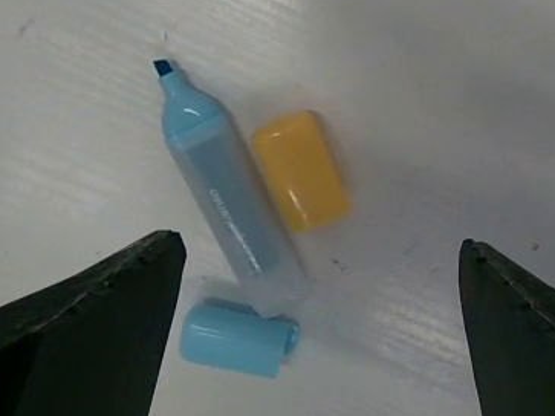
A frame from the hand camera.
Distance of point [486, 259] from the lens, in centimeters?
About 12.1 centimeters from the camera.

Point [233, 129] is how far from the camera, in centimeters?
Somewhere near 22.2 centimeters.

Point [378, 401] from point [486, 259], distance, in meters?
Just about 0.153 meters.

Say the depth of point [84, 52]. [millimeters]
220 millimeters.

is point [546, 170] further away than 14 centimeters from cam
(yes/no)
yes

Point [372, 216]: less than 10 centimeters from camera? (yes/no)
no

